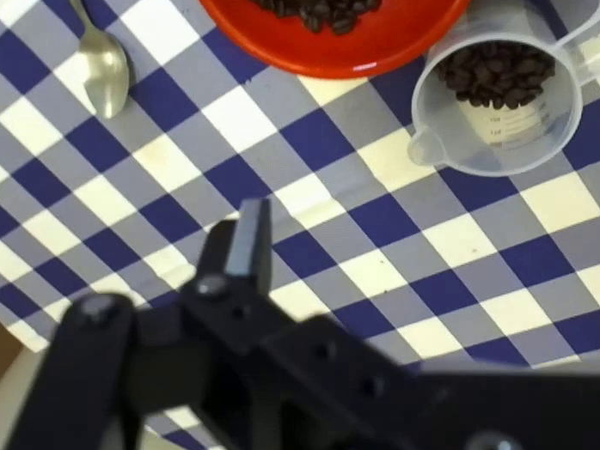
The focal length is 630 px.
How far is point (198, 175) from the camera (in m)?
0.52
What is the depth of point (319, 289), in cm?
57.1
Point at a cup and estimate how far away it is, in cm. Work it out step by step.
Location: (483, 142)
Endpoints: (460, 20), (581, 112)
Apparent span = √((581 − 460)² + (112 − 20)²) = 152 px
True span ≈ 8.4 cm
Distance from the camera = focal length × true span ÷ apparent span = 630 × 8.4 ÷ 152 = 34.8 cm
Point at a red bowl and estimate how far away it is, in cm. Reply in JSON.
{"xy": [395, 32], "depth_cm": 37.3}
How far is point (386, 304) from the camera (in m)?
0.56
